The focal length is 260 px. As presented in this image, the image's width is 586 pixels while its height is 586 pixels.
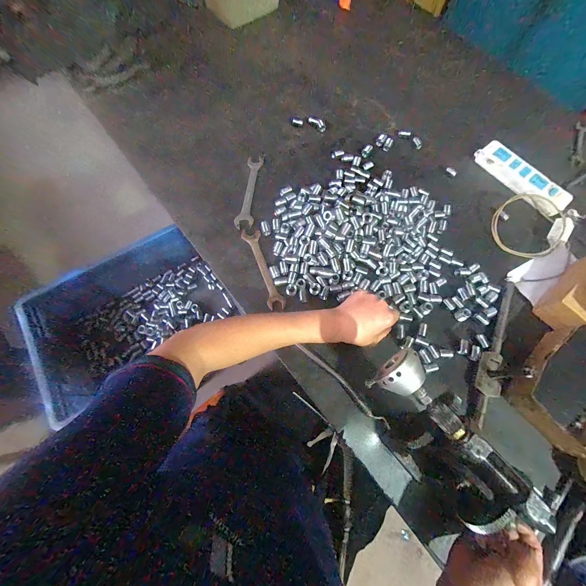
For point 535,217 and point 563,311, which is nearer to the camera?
point 563,311

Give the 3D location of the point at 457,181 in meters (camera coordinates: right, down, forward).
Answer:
(0.396, -0.267, 0.615)

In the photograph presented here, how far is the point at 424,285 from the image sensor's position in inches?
19.06

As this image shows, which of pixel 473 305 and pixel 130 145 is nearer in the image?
pixel 473 305

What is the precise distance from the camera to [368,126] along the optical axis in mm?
636

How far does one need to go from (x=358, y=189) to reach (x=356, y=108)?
266mm

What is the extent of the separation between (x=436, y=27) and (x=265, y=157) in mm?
454

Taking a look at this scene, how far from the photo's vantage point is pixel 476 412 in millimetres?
420

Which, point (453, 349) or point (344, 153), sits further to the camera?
point (344, 153)

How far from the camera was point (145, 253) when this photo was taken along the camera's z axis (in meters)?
0.641

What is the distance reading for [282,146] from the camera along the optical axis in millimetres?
594

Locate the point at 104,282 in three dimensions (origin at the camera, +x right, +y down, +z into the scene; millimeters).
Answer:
(-465, -26, 632)

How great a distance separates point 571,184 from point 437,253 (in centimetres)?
43.3

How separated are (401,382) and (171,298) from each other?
0.611 meters

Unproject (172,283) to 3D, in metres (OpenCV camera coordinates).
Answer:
(-0.333, -0.026, 0.706)

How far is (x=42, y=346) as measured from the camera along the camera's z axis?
56.0 cm

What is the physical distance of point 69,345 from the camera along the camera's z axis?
2.036ft

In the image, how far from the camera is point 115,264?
61.9 centimetres

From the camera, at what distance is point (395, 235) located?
51.2 centimetres

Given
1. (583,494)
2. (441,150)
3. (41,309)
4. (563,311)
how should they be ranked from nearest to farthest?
(583,494) → (563,311) → (41,309) → (441,150)

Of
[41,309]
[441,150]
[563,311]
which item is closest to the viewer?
[563,311]

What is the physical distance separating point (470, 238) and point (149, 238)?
2.547 ft

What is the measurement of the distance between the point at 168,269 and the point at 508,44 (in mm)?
903
